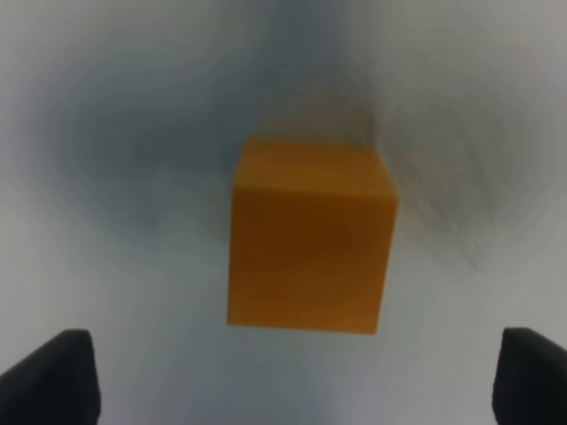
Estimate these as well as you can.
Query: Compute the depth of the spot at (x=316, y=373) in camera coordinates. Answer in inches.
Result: 8.2 in.
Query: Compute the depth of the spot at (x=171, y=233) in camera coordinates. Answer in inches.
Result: 7.4 in.
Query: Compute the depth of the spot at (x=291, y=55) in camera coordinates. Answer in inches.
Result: 6.5 in.
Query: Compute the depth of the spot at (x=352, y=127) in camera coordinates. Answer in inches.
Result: 6.7 in.
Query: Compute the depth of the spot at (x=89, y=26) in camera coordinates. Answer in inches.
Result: 6.5 in.
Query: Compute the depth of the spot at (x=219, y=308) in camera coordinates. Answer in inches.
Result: 7.9 in.
